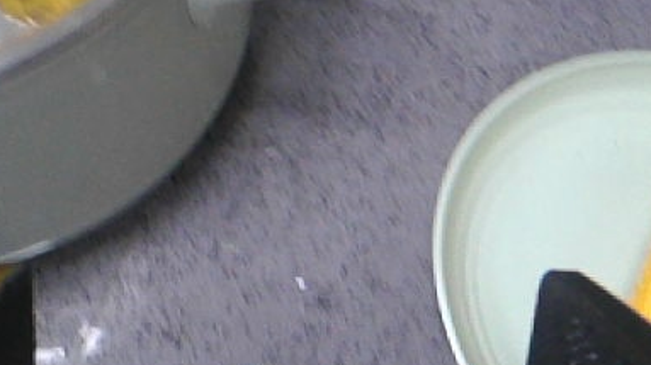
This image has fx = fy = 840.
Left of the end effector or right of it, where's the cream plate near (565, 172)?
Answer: right
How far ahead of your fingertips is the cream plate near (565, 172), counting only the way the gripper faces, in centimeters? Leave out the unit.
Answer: 22.5
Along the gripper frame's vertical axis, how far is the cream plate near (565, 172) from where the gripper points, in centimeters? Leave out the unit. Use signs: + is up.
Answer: -7.9
